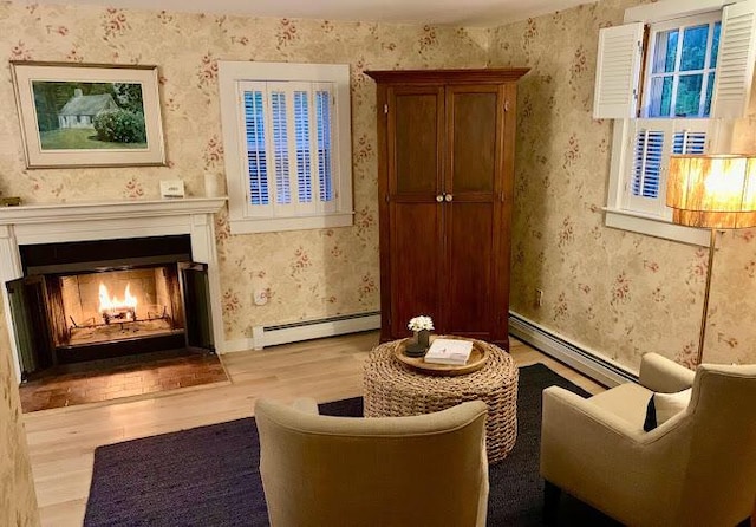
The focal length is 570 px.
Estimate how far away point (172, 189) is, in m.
3.742
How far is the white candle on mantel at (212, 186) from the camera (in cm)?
381.2
